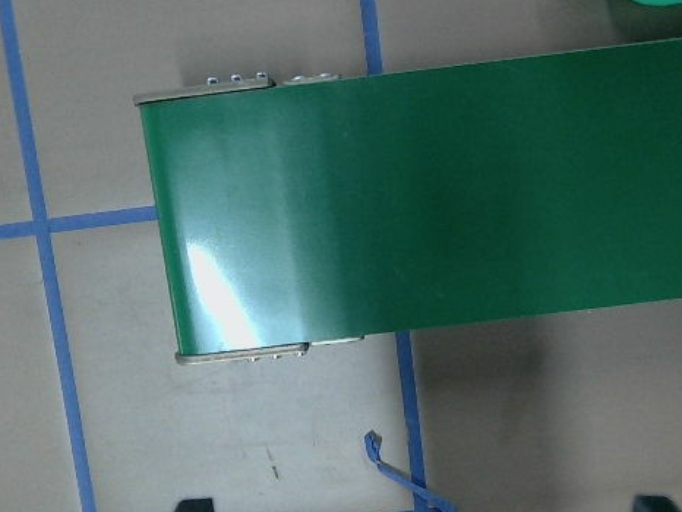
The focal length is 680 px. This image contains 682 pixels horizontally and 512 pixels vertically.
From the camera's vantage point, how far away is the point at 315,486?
488 millimetres

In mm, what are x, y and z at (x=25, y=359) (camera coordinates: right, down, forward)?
(-221, 73, 488)

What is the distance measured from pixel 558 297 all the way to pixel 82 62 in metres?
0.345

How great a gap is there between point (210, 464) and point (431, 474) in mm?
159

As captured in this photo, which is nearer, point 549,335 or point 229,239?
point 229,239

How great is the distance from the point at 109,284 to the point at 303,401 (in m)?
0.158

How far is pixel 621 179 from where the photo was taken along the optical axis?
0.382 m

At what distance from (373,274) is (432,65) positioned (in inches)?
6.08

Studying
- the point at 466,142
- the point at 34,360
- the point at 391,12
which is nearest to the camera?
the point at 466,142

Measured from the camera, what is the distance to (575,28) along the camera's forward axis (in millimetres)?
442

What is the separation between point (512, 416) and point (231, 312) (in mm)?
214

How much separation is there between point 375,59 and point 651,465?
346mm

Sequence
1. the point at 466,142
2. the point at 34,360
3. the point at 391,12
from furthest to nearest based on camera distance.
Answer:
the point at 34,360 → the point at 391,12 → the point at 466,142

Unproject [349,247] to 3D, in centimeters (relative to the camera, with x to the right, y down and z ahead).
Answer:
(0.5, -0.5, 39.5)

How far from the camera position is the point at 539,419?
1.552ft

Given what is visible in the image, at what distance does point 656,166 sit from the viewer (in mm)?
380

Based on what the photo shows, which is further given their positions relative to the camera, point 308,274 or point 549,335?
point 549,335

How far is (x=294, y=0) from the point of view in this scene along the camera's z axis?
45.1 cm

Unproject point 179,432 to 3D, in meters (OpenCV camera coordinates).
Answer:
(-0.115, 0.126, 0.489)

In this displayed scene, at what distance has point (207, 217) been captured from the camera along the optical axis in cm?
39.9

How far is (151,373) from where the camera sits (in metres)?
0.485

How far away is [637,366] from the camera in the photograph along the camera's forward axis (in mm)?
465

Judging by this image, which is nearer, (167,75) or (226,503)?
(167,75)
